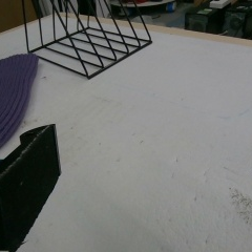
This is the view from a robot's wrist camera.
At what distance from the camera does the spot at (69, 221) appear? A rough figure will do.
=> About 18cm.
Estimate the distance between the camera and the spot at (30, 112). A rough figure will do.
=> About 30cm.
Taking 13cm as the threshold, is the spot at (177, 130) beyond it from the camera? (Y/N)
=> Y.
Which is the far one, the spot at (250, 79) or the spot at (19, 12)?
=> The spot at (19, 12).
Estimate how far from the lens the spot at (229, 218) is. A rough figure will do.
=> About 17cm.
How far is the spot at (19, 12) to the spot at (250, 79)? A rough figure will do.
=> About 194cm.
